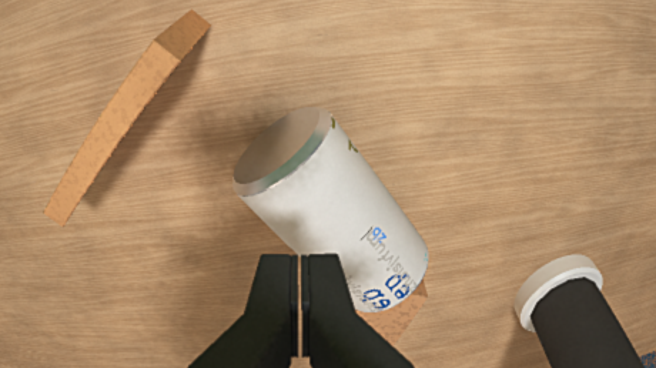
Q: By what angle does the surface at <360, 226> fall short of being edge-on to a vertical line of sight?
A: Approximately 61°.
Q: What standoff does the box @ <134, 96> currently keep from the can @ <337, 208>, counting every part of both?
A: Approximately 0.060 metres.
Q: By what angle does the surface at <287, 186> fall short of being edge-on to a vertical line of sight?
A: Approximately 86°.
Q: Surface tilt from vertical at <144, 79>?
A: Approximately 90°.
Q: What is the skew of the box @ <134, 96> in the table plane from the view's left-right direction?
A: Approximately 44°.
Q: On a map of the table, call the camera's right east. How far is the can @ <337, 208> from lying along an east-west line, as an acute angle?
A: Approximately 56°.
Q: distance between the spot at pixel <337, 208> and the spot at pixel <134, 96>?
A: Approximately 0.110 metres.
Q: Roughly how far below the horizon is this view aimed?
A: Approximately 56°.
